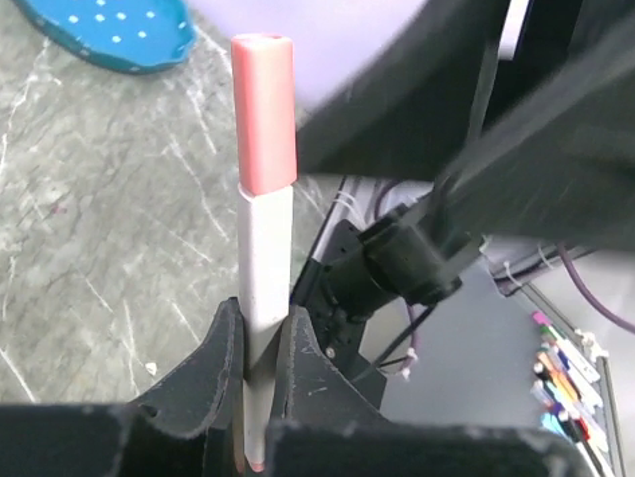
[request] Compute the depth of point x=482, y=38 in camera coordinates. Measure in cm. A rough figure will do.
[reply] 17cm.
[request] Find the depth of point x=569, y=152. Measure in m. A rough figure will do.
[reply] 0.11m.
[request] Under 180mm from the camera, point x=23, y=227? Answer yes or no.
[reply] No.
